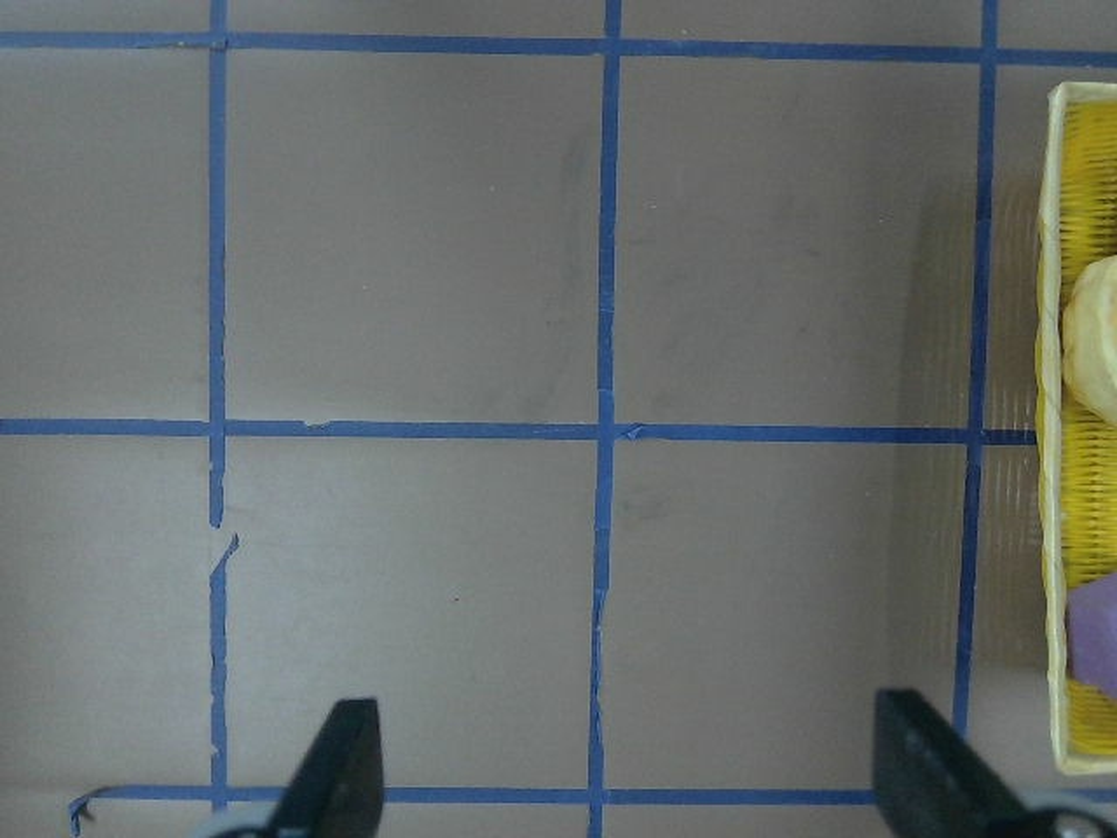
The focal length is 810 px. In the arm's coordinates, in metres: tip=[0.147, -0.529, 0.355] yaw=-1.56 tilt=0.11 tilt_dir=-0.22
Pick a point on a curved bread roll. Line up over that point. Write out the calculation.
Curved bread roll: at (1091, 309)
Spot straight below the gripper: (573, 515)
Error right in the image ≈ 0.301 m
Error up in the image ≈ 0.118 m
Image right, in the arm's axes = (cos(yaw), sin(yaw)) = (cos(-1.56), sin(-1.56)) = (0.011, -1.000)
Image up, in the arm's axes = (-sin(yaw), cos(yaw)) = (1.000, 0.011)
Move = error right × image right + error up × image up = 0.301 × (0.011, -1.000) + 0.118 × (1.000, 0.011) = (0.121, -0.300) m
New position = tip + move = (0.147, -0.529) + (0.121, -0.300) = (0.268, -0.829) m
Length of the move = √(0.121² + (-0.300)²) = 0.323 m
Lined up before moving (within 0.02 m)? 0.323 ≥ 0.02, so no
